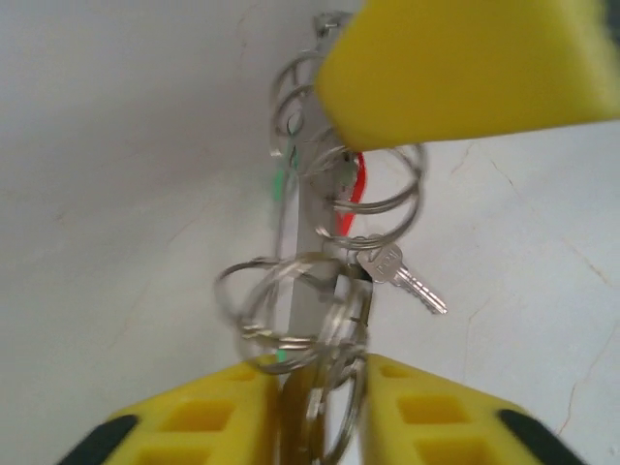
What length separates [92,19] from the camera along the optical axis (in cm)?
20.7

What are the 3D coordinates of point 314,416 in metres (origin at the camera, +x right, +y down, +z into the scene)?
(0.001, 0.039, 0.080)

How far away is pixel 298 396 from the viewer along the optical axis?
0.082 metres

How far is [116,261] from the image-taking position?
160mm

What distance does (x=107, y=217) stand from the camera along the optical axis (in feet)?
0.546

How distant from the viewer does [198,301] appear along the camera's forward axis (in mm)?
163

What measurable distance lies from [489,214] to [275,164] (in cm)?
13.2

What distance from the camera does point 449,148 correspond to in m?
0.242

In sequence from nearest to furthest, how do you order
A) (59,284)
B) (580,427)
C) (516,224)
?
(59,284)
(580,427)
(516,224)

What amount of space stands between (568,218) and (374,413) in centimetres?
24.3

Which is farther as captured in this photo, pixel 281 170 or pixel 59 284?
pixel 281 170

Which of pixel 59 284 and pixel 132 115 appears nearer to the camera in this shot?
pixel 59 284

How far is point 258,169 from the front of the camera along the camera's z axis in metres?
0.198

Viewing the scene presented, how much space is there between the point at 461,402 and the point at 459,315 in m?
0.138

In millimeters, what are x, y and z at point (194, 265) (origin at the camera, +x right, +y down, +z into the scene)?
(-51, 15, 168)

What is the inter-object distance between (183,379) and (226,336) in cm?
2.3

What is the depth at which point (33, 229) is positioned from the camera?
0.512 feet

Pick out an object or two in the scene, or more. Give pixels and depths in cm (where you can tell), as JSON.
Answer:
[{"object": "silver key", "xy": [402, 275], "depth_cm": 19.4}, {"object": "rings", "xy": [372, 185]}]
